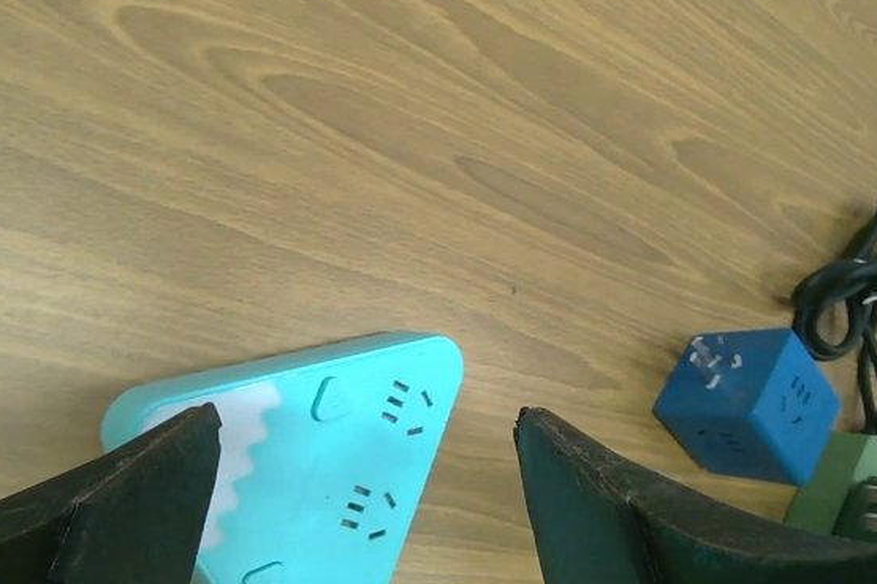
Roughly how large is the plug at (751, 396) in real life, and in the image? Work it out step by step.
Physical size ~ 8.5 cm
Edges: (720, 472), (779, 330)
Size in the image = sqrt((779 - 720)**2 + (472 - 330)**2) = 154 px
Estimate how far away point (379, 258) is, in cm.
27.4
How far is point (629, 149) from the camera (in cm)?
34.8
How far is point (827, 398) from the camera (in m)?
0.322
